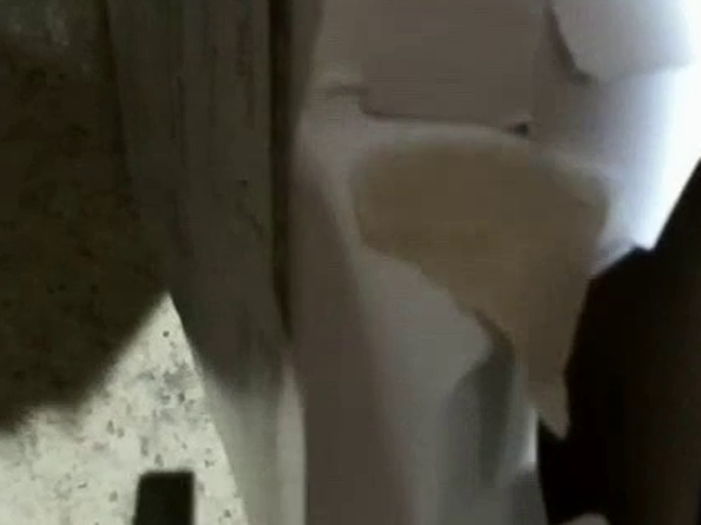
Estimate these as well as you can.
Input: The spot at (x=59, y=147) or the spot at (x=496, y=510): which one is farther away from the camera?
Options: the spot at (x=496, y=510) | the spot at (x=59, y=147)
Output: the spot at (x=59, y=147)
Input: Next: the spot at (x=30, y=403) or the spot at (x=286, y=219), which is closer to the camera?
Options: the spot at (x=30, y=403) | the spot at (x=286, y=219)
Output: the spot at (x=286, y=219)
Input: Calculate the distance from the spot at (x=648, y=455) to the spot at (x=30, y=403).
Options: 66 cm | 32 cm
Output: 32 cm
